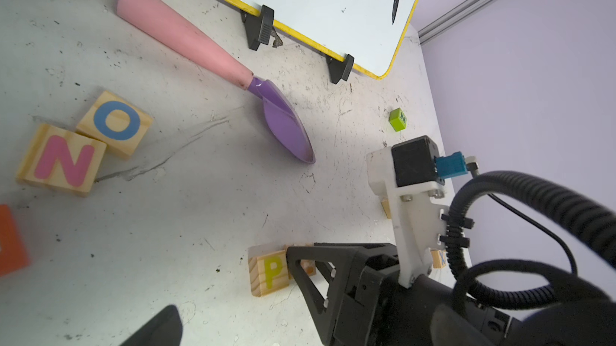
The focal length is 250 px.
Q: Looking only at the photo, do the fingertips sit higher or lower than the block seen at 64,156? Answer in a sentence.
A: The fingertips are lower in the photo.
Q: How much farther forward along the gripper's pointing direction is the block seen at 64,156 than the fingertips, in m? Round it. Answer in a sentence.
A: Looking down the gripper's axis, the fingertips are behind the block seen at 64,156 by 0.06 m.
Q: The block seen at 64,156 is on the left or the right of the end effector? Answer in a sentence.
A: Aligning the TCP with the block seen at 64,156 requires a shift to the left.
